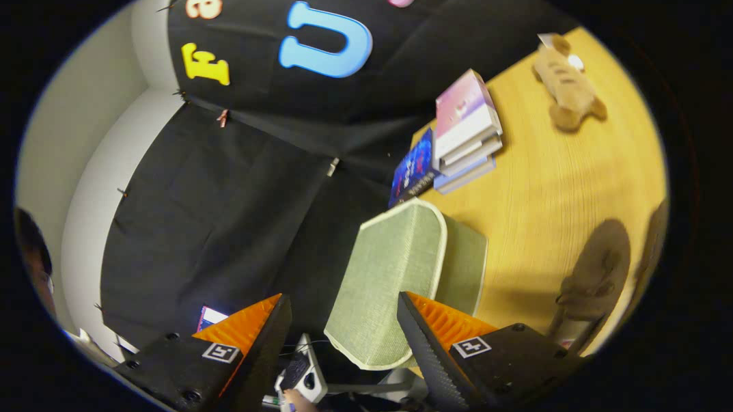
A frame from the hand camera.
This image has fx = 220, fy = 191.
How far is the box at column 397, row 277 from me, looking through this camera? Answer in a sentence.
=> Seen from the camera, the box at column 397, row 277 lies at a depth of 28.1 cm.
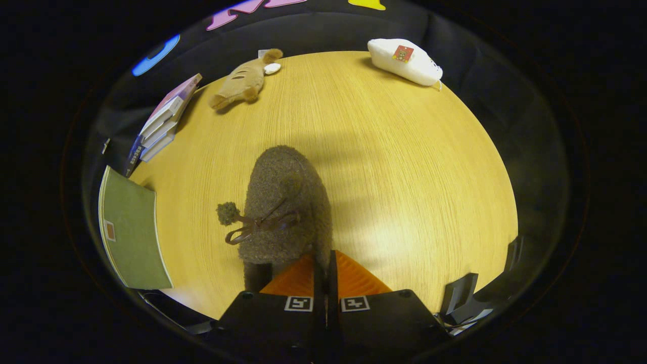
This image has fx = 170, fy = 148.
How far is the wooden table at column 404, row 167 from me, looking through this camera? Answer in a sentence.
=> Seen from the camera, the wooden table at column 404, row 167 lies at a depth of 20.8 cm.
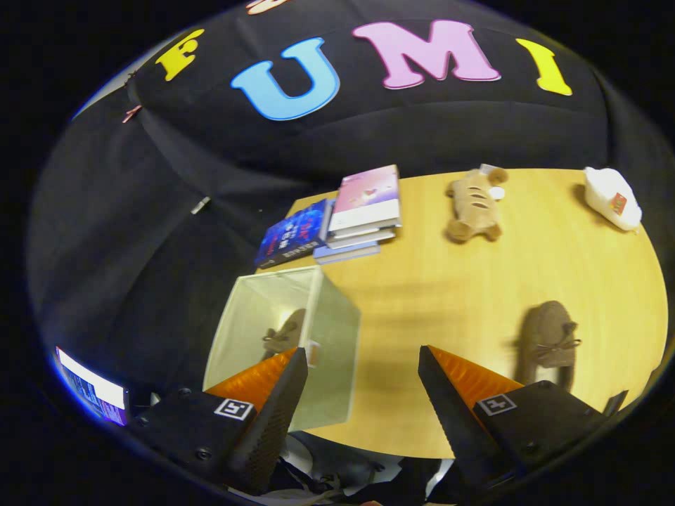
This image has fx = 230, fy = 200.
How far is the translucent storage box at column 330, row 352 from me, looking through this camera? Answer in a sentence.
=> Seen from the camera, the translucent storage box at column 330, row 352 lies at a depth of 31.0 cm.
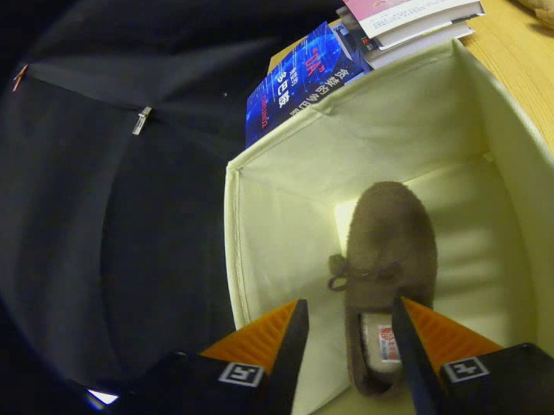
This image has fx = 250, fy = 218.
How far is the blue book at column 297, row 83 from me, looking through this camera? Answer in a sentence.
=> Seen from the camera, the blue book at column 297, row 83 lies at a depth of 37.2 cm.
